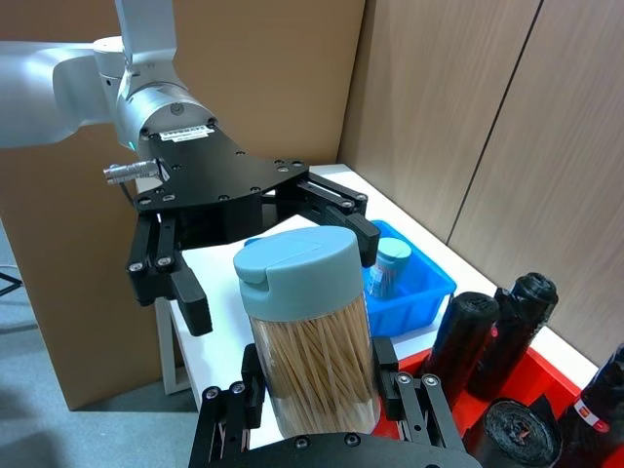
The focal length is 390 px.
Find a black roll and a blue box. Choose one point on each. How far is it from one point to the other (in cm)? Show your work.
Black roll: pixel (464, 333), depth ≈ 32.3 cm
Blue box: pixel (430, 280), depth ≈ 52.4 cm
Gap in the image plane ≈ 4.0 cm
Depth gap = 52.4 - 32.3 = 20.1 cm
Distance = √(gap in the image plane² + depth gap²) = √(4.0² + 20.1²) = 20.5 cm
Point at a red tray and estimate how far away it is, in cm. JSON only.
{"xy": [533, 379], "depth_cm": 41.0}
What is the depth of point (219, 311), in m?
0.494
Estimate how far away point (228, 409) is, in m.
0.134
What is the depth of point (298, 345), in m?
0.129
